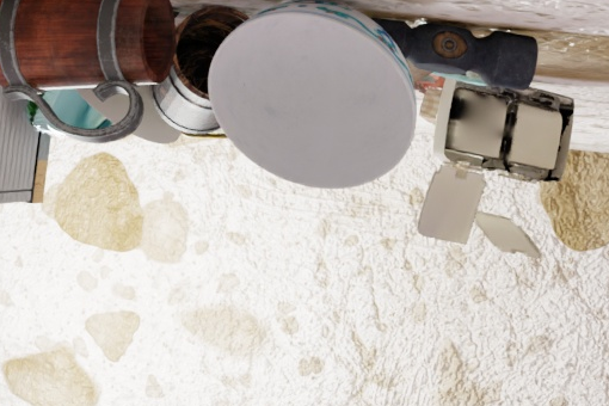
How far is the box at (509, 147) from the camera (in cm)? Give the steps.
Opposite edges: (532, 88), (501, 250)
Actual size ≈ 17.5 cm
Apparent size = √((532 - 501)² + (250 - 88)²) = 165 px
Focal length ≈ 1100 px
Depth = focal length × actual size / apparent size = 1100 × 17.5 / 165 = 116.7 cm
